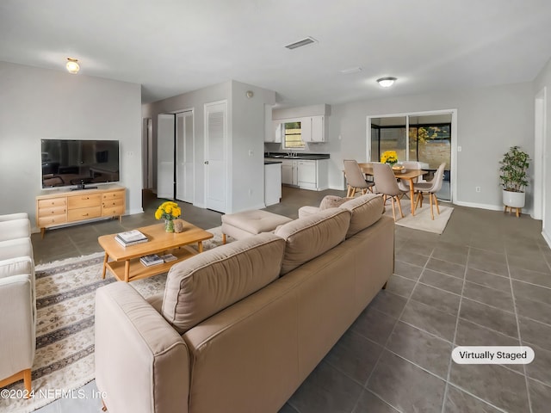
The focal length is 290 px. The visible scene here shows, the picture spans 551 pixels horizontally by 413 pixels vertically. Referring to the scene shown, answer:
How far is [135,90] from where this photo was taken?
207 inches

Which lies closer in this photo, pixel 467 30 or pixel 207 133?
pixel 467 30

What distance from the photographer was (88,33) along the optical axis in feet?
10.2

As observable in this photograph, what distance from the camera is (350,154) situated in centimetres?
785

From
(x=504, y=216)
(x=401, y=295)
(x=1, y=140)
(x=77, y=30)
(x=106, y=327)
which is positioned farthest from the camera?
(x=504, y=216)

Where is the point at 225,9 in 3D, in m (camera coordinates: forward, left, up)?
(2.57, 0.45, 1.75)

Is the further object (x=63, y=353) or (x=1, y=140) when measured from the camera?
(x=1, y=140)

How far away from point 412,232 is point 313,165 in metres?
4.29

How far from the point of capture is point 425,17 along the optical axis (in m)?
2.76

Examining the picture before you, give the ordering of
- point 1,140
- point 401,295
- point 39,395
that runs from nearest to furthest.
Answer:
point 39,395 → point 401,295 → point 1,140

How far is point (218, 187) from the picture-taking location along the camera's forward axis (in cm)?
560

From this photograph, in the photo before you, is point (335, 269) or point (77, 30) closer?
point (335, 269)

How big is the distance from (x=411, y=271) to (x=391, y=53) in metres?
2.78

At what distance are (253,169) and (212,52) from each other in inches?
93.4

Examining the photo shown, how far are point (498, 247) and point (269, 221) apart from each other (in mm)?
2832

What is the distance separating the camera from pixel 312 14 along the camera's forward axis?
8.80 feet

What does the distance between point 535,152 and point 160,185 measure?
758cm

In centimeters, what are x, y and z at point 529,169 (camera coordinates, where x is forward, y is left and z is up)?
(526, -460, 68)

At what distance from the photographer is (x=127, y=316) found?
1.01 meters

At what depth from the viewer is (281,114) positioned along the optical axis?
9.09 metres

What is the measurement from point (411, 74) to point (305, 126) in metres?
3.90

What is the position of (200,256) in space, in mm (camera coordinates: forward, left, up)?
(1074, 279, -187)

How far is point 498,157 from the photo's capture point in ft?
18.3
